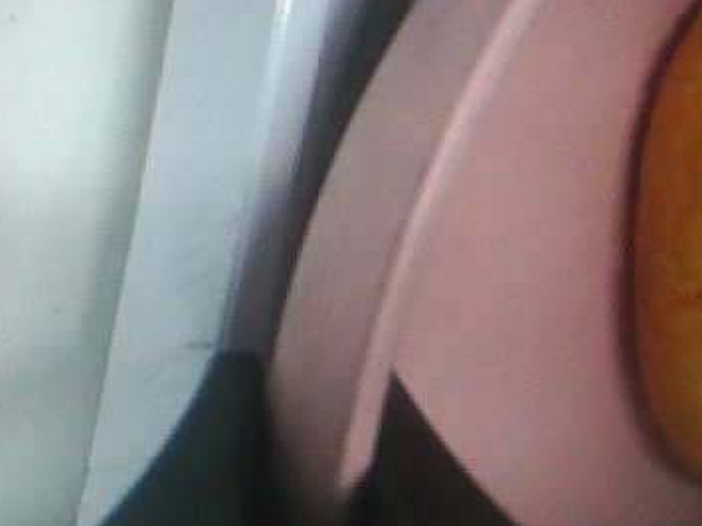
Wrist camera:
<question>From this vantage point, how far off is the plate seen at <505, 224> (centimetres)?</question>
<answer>Around 14.4 centimeters.</answer>
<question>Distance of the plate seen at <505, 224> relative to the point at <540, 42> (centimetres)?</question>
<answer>Around 2.6 centimeters.</answer>
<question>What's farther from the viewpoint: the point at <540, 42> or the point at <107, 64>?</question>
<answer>The point at <107, 64>.</answer>
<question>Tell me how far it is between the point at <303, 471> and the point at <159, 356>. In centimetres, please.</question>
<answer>Around 4.7 centimeters.</answer>
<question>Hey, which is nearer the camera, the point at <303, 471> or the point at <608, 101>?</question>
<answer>The point at <303, 471>.</answer>
